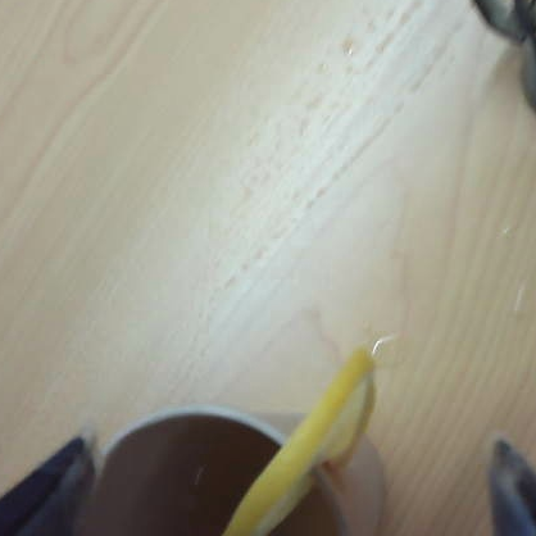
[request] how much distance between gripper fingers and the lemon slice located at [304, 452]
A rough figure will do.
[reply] I'd put it at 2 cm.
